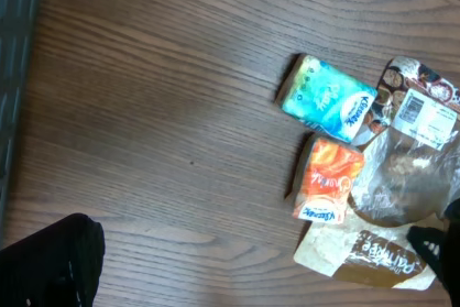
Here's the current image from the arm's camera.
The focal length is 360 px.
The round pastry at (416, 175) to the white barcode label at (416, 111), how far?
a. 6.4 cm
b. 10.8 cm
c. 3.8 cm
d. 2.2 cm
a
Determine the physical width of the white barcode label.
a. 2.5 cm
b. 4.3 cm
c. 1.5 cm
b
